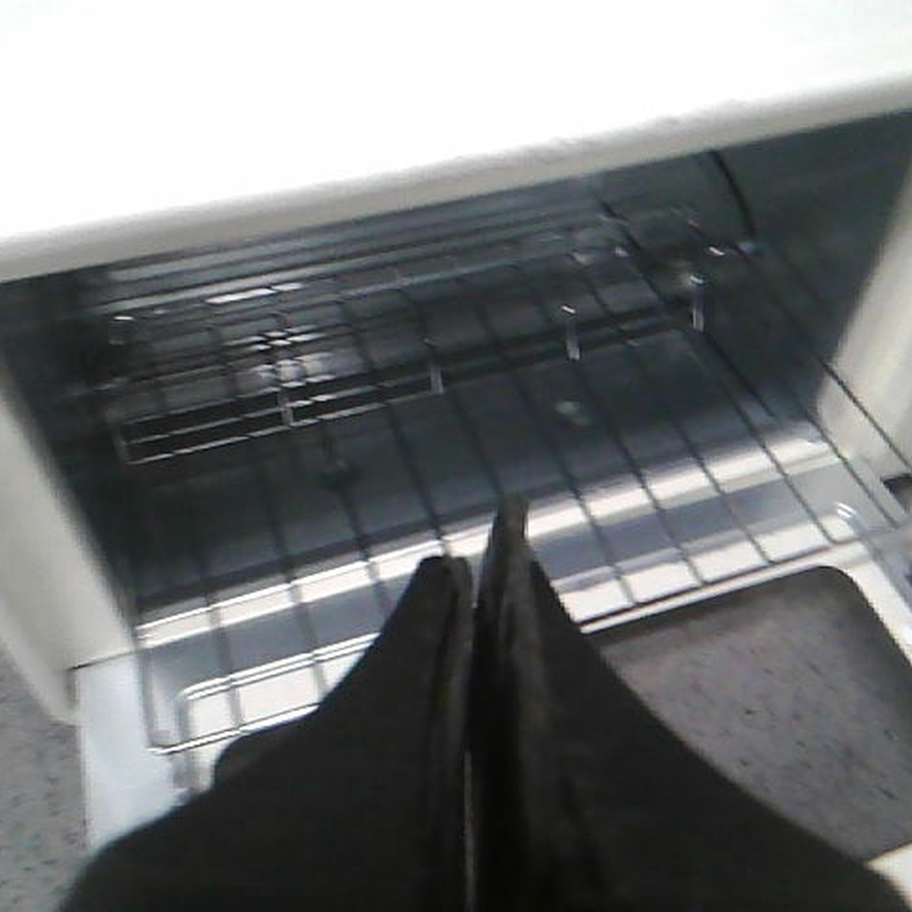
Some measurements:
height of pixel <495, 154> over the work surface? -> 19.9 cm
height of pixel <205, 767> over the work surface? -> 4.0 cm
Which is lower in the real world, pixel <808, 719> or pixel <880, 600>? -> pixel <808, 719>
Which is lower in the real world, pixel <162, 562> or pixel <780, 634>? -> pixel <780, 634>
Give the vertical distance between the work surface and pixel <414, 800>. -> 23.8 cm
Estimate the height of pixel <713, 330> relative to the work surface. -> 3.9 cm
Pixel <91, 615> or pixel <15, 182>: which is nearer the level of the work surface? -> pixel <91, 615>
